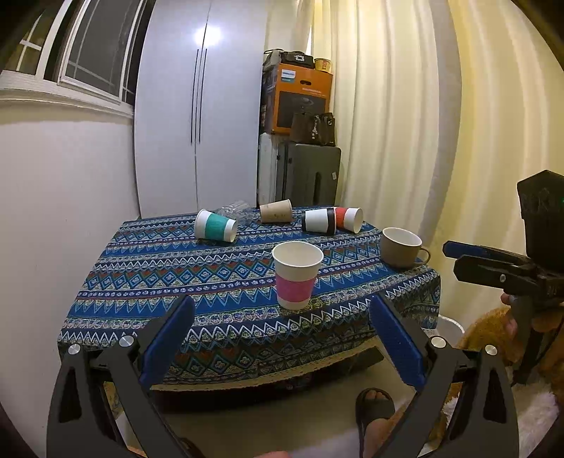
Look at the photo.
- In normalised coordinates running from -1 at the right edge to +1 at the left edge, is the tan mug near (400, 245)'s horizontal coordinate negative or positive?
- Negative.
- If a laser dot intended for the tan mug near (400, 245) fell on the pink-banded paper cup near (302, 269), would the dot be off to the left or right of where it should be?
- Left.
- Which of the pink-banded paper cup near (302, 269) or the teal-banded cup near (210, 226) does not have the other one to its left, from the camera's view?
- The teal-banded cup.
